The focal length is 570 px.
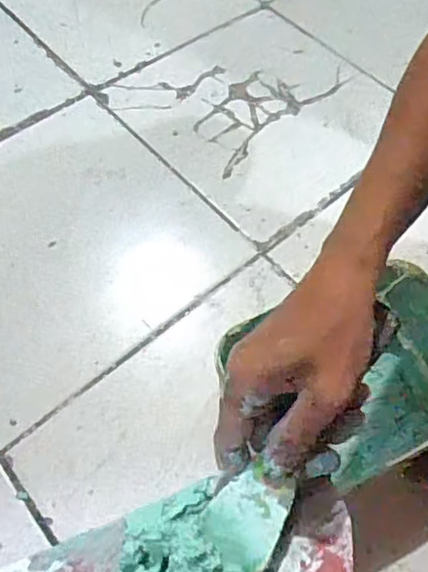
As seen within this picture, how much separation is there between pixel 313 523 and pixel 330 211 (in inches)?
13.45

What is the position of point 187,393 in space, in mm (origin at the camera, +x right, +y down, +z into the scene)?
(-23, 93, 512)

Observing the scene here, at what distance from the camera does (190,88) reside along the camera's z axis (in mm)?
673

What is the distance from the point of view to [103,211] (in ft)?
1.924

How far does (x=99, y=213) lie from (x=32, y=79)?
0.221m

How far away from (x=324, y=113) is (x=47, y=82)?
1.113 ft

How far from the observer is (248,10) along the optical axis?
78.0 cm

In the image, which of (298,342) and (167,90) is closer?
(298,342)

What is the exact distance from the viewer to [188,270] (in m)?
0.560

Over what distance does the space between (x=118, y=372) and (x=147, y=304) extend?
0.069 meters

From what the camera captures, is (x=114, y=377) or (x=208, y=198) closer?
(x=114, y=377)

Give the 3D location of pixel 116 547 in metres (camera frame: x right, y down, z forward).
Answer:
(-0.053, 0.141, 0.326)

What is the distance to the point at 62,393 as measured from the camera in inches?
19.61

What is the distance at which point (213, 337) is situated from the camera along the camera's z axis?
0.530 metres

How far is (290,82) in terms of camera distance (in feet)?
2.287

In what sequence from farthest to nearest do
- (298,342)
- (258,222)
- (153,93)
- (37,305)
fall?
(153,93) > (258,222) > (37,305) > (298,342)

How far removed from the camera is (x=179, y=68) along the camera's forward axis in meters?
0.674

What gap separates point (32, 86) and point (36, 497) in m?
0.462

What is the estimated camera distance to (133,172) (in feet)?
2.006

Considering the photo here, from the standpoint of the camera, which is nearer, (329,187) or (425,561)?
(425,561)

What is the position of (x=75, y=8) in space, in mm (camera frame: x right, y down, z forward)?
(-196, -391, 769)

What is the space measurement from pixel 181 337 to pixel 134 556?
0.758 ft

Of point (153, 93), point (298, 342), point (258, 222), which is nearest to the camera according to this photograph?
point (298, 342)
